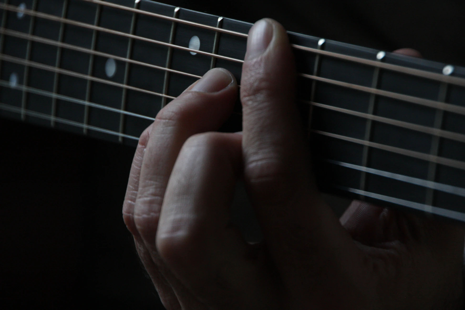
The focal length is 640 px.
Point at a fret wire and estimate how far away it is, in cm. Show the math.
Location: (369, 120)
Opposite edges: (362, 198), (380, 51)
Size in the image = sqrt((380 - 362)^2 + (198 - 51)^2) = 148 px
Real size ≈ 4.5 cm
Distance from the camera = focal length * real size / size in the image = 640 * 4.5 / 148 = 19.5 cm
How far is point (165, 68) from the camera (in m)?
0.23
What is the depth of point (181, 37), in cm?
22.4
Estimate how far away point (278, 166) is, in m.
0.19
